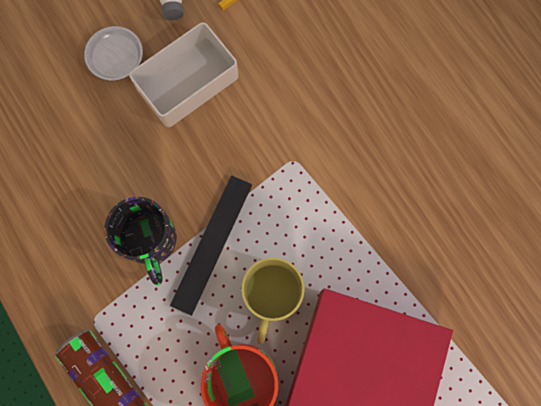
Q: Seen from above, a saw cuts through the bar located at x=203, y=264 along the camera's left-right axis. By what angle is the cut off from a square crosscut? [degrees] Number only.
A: 26
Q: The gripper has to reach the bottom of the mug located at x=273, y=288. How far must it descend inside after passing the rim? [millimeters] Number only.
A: 63
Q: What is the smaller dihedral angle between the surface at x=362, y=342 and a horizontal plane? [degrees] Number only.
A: 0
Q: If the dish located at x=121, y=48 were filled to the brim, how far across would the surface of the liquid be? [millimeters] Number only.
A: 78
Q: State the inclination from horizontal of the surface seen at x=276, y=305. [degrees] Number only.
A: 0
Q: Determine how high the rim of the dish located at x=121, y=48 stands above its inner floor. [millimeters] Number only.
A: 10
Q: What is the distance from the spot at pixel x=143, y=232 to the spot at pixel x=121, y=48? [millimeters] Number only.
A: 278
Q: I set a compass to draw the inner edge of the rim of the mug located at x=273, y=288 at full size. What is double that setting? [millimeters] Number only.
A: 72
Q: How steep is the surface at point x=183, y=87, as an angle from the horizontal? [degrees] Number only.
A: 0
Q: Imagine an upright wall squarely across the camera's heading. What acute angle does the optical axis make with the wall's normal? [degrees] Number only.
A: 78
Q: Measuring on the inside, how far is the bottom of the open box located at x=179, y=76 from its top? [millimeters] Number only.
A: 43
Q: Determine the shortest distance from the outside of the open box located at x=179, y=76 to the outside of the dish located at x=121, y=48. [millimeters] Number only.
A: 13
